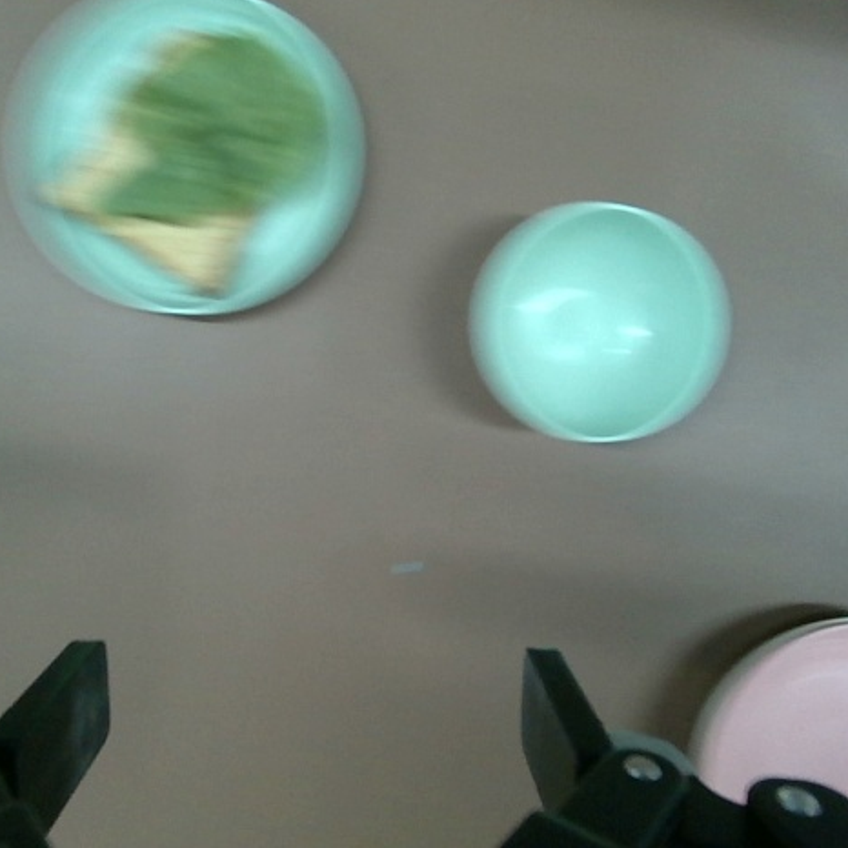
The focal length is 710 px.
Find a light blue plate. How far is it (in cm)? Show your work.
Position in the image: (93, 51)
Opposite edges: (7, 126), (363, 168)
Apparent size = √((363 − 7)² + (168 − 126)²) = 358 px
Real size ≈ 23.0 cm
Depth = focal length × real size ÷ apparent size = 710 × 23.0 ÷ 358 = 45.6 cm
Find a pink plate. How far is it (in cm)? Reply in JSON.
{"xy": [830, 706], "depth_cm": 44.0}
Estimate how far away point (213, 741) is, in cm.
47.0
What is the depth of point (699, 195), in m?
0.444
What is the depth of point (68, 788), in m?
0.133
